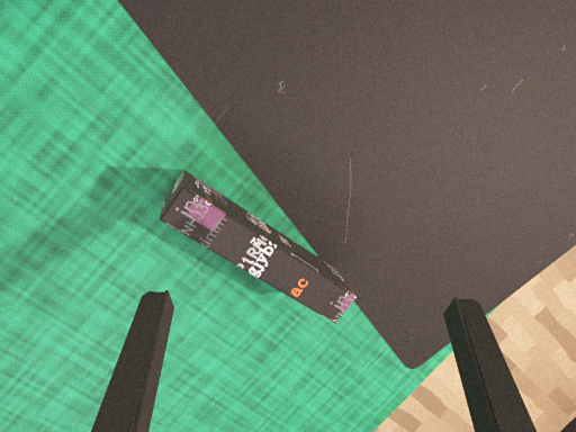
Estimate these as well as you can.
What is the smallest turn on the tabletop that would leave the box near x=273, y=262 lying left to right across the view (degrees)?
37 degrees

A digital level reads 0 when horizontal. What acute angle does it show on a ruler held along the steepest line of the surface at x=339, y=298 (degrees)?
0 degrees

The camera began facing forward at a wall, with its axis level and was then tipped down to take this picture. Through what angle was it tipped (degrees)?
69 degrees

